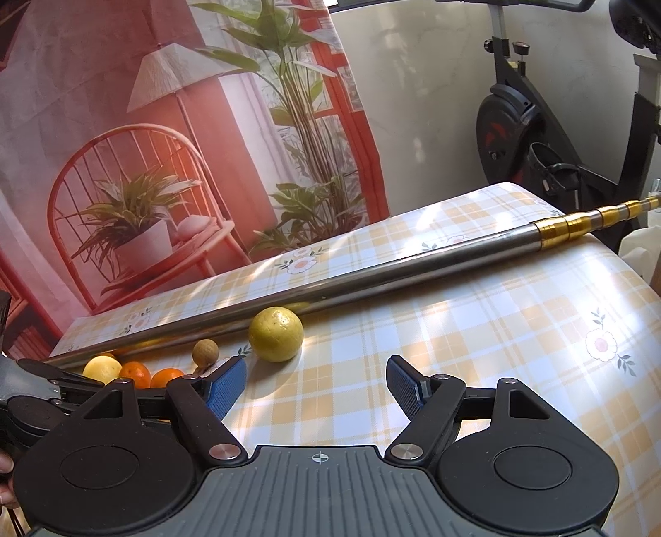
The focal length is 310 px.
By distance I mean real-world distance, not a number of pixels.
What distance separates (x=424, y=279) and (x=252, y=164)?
0.594 metres

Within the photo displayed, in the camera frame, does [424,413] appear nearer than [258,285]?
Yes

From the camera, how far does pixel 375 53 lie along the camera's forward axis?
1.011 m

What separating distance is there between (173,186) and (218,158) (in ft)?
0.406

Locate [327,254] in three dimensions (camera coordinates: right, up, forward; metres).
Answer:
(-0.004, 0.017, 0.387)

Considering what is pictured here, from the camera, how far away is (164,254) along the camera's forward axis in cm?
65.1

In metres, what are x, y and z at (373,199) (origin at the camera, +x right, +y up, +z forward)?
(0.136, 0.221, 0.963)

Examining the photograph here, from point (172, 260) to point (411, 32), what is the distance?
1219 millimetres

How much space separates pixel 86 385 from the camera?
17.7 centimetres

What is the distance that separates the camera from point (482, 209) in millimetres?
361

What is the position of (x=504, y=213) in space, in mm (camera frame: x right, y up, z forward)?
(216, 71, 337)

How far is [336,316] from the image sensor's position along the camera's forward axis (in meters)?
0.283

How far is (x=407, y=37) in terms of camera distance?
971 millimetres

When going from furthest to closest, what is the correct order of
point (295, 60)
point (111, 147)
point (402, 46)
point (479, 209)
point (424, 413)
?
point (402, 46)
point (295, 60)
point (111, 147)
point (479, 209)
point (424, 413)

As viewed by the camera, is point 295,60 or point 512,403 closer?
point 512,403

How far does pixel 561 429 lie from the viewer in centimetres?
5.3

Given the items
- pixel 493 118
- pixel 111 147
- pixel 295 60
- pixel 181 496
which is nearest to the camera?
pixel 181 496

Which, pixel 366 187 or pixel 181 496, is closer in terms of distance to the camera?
pixel 181 496

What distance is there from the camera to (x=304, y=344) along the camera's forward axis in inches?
10.51

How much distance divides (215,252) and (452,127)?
1096mm

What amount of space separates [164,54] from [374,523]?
0.785m

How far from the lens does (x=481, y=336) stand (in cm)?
21.2

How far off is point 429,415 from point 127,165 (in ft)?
2.334
